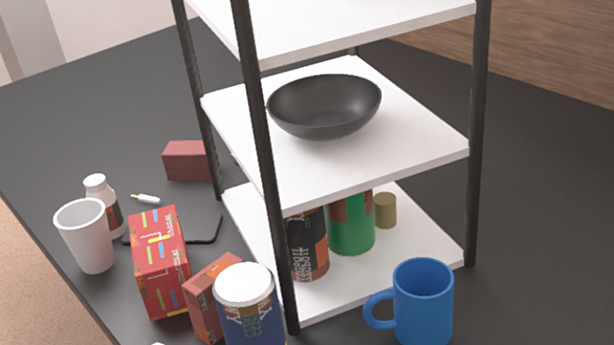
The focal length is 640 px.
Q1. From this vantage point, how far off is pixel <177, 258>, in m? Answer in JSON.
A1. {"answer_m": 0.771}

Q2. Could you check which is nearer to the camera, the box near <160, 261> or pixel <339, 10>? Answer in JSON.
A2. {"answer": "pixel <339, 10>"}

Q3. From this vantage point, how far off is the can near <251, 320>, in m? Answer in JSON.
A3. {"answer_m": 0.646}

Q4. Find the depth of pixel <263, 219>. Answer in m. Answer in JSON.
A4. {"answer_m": 0.927}

